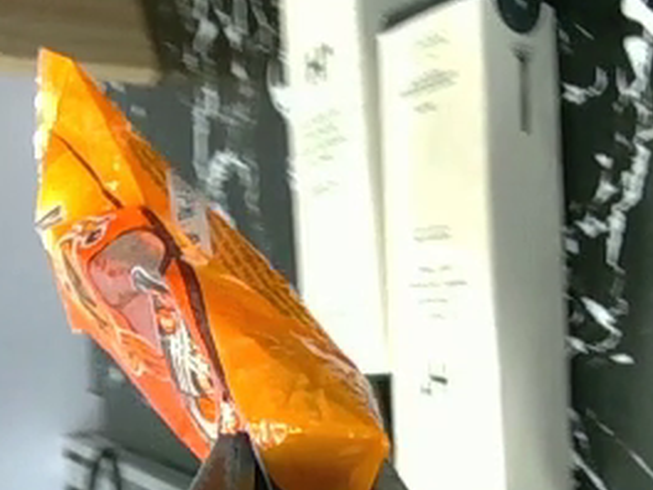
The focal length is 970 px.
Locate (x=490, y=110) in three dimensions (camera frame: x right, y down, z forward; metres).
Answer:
(0.050, -0.041, 0.303)

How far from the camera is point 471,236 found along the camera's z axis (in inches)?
12.08

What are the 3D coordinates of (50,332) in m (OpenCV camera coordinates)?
(-0.229, 0.074, 0.800)

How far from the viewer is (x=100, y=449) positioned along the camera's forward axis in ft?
2.409

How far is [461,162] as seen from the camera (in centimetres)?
31.0

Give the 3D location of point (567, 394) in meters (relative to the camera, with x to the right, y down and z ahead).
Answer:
(0.079, 0.049, 0.314)

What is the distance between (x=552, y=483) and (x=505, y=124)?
115 mm

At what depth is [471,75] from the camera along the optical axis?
30.6cm

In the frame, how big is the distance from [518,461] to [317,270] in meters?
0.121

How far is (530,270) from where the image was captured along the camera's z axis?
309mm

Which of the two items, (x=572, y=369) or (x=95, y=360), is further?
(x=95, y=360)

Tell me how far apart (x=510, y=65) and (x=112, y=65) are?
35.2 centimetres

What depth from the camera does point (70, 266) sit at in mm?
199

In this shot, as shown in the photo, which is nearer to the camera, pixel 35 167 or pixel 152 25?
pixel 152 25

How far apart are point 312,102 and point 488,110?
10.3 cm

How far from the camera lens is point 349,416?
12.3 cm

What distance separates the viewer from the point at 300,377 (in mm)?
130

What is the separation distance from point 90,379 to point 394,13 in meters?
0.497

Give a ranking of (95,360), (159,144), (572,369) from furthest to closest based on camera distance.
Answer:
1. (95,360)
2. (159,144)
3. (572,369)

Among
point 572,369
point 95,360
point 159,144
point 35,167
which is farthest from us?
point 35,167

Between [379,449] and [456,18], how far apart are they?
215 mm

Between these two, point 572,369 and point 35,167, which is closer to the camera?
point 572,369

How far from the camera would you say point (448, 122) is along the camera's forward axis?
31.6 cm
